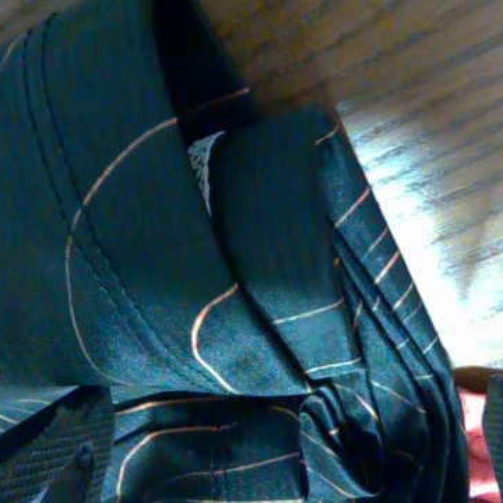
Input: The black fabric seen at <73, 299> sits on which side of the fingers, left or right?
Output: left
